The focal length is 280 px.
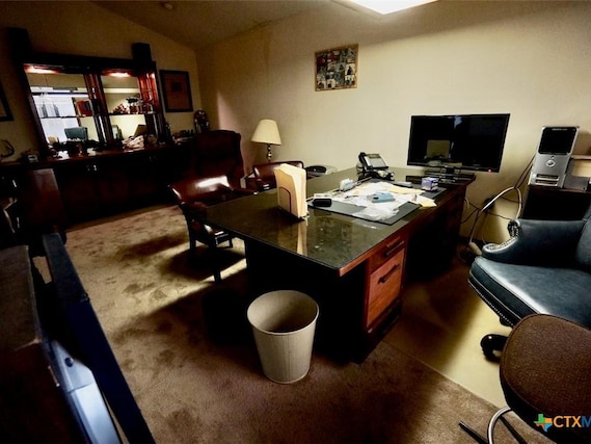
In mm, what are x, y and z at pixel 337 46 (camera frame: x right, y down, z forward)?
(451, -1920, 3123)

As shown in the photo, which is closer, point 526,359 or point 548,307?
point 526,359

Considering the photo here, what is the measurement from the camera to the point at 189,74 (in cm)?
486

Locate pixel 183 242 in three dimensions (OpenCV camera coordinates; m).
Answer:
(-1.23, 0.23, 3.11)

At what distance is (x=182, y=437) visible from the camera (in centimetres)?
123

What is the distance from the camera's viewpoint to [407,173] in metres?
2.49

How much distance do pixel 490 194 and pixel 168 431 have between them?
9.64 ft

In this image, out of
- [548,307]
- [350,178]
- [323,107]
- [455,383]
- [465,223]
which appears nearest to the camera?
[548,307]

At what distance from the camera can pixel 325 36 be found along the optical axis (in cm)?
319

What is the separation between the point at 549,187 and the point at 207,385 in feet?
8.45

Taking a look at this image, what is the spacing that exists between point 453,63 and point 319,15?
1.58m

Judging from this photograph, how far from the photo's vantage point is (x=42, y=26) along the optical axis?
3463 millimetres

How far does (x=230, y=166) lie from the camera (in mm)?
4109

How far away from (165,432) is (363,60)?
11.1 feet

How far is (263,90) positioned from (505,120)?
10.1 feet

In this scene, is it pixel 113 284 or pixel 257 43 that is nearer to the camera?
pixel 113 284

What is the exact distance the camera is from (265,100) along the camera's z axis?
4.09m

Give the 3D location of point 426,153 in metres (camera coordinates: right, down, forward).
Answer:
(1.06, -0.56, 2.34)

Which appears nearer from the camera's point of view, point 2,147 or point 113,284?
point 113,284

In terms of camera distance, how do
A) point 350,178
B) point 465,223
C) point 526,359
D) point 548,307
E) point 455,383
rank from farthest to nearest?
point 465,223, point 350,178, point 455,383, point 548,307, point 526,359

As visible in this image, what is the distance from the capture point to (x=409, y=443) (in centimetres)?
118

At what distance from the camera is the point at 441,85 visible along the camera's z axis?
2.61 m

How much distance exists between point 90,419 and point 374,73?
3314mm
